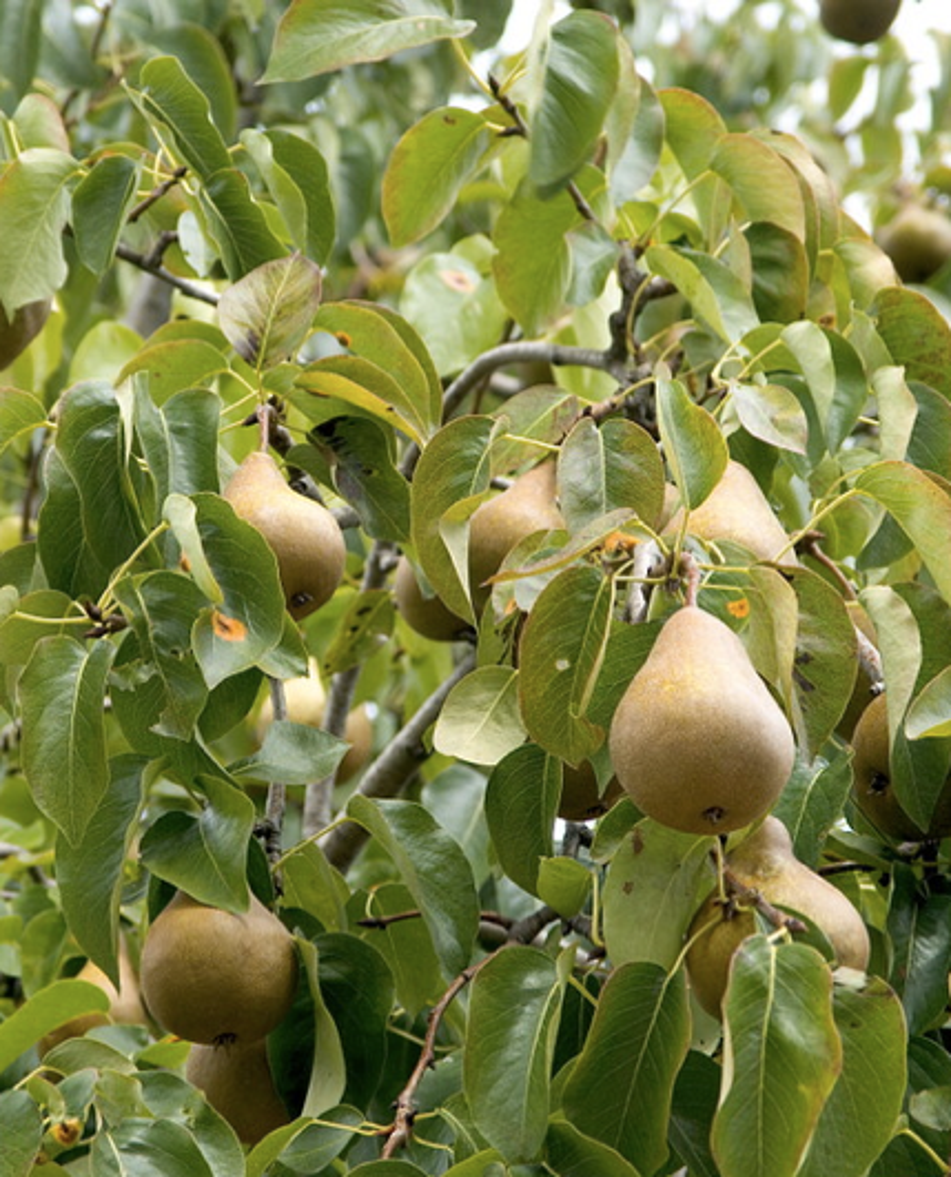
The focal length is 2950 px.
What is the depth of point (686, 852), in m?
1.245
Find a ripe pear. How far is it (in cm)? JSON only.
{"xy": [701, 730], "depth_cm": 114.4}
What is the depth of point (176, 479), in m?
1.329
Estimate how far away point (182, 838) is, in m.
1.372
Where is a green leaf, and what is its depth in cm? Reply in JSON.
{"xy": [100, 865], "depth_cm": 136.2}
